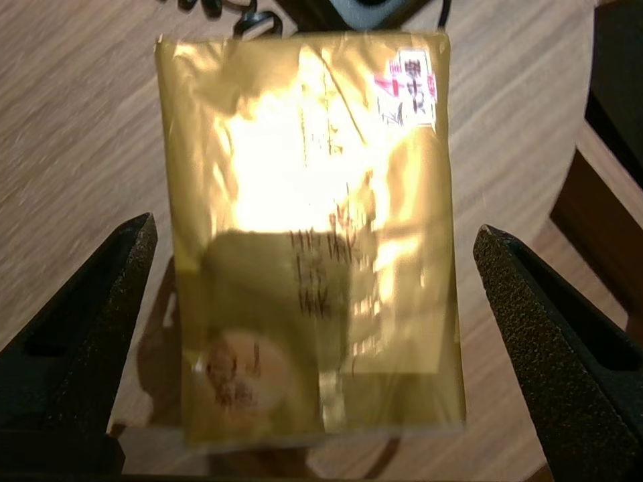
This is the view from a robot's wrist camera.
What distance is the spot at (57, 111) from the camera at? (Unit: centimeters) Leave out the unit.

18.4

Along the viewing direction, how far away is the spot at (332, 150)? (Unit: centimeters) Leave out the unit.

12.6

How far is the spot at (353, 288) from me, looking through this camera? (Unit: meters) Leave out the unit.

0.124

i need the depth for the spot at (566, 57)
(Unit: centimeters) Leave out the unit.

17.5

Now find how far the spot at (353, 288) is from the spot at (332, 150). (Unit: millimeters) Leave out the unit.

39

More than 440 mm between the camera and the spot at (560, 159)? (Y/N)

N.

